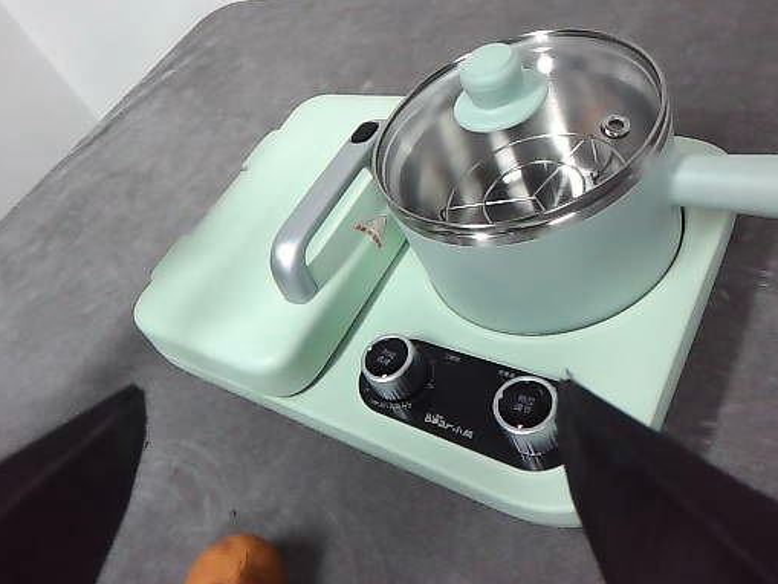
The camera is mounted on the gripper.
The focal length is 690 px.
**To shift a zoomed-in viewing window from the lid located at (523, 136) over to the orange-brown potato, would the window move left or right?**
left

**If the arm is centered on the orange-brown potato and needs to be centered on the lid, does it move left or right in the camera view?**
right

